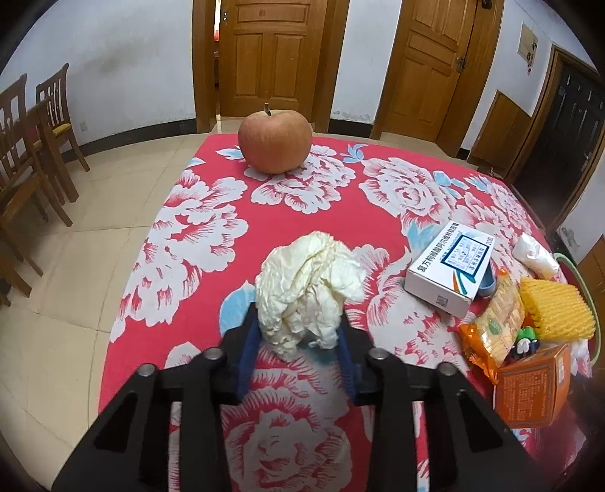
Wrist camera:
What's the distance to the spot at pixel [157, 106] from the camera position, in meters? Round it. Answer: Maybe 1.22 meters.
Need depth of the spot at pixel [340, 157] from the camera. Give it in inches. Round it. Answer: The depth is 10 inches.
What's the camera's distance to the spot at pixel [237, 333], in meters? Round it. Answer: The depth is 0.09 meters.
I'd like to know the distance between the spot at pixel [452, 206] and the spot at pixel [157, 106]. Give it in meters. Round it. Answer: I'd say 1.86 meters.
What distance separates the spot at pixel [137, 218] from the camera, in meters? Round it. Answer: It's 0.91 meters away.
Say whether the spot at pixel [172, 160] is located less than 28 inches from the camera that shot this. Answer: no
